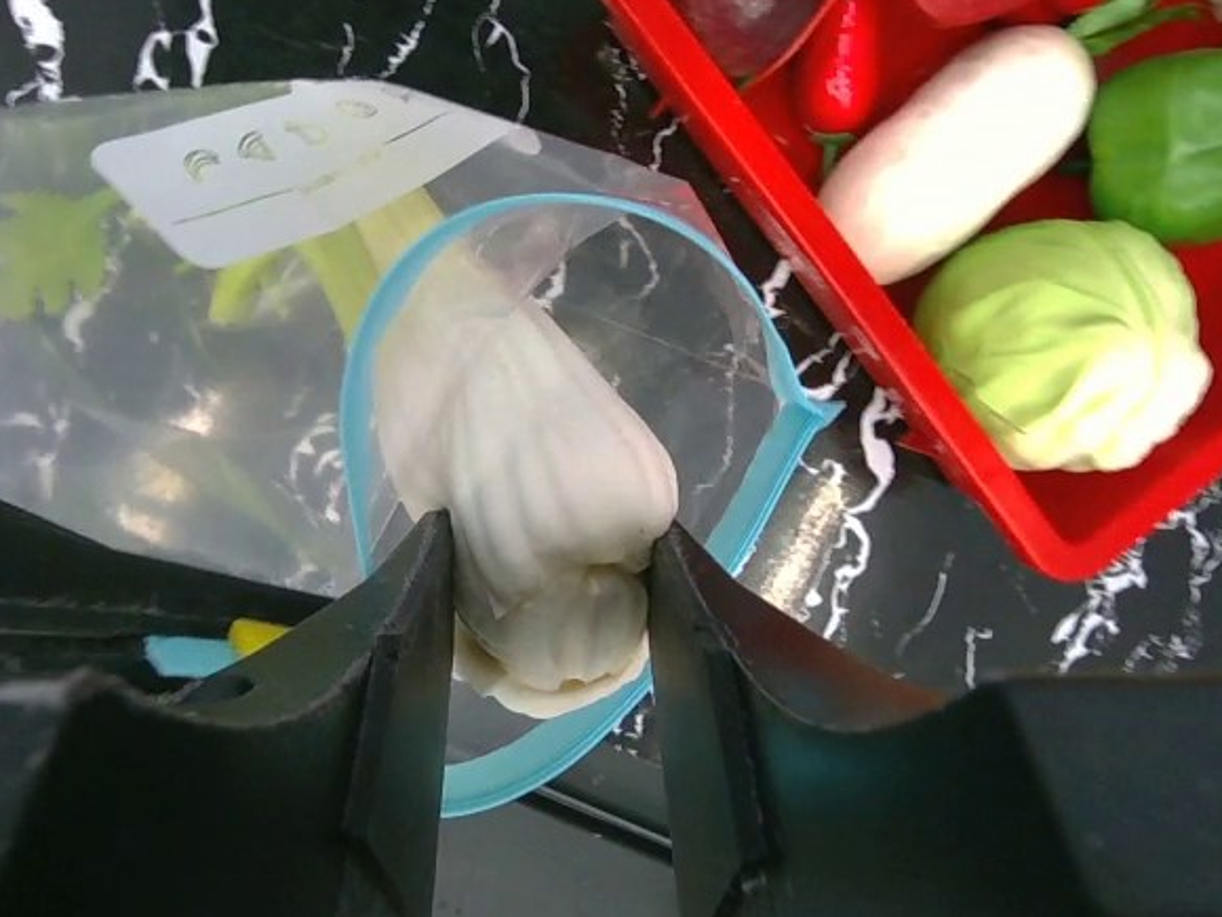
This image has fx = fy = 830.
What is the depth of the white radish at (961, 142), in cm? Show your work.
Actual size ≈ 5.3 cm
Edges: (917, 91), (1009, 197)
Apparent size = √((1009 − 917)² + (197 − 91)²) = 140 px
Depth = focal length × actual size / apparent size = 830 × 5.3 / 140 = 31.4 cm
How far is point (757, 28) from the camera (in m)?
0.275
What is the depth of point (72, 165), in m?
0.321
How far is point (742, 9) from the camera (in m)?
0.270
